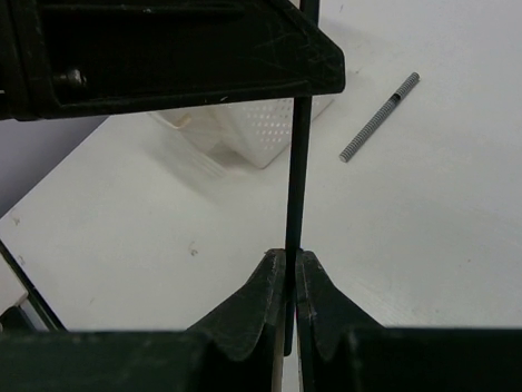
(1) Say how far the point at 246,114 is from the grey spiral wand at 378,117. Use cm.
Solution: 14.2 centimeters
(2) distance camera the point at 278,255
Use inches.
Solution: 5.3 inches
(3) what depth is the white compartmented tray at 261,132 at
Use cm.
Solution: 43.8 centimeters
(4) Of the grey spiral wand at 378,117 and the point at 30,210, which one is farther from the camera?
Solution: the point at 30,210
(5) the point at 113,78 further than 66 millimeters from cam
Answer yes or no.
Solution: yes
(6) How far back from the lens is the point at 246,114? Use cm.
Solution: 41.4 centimeters
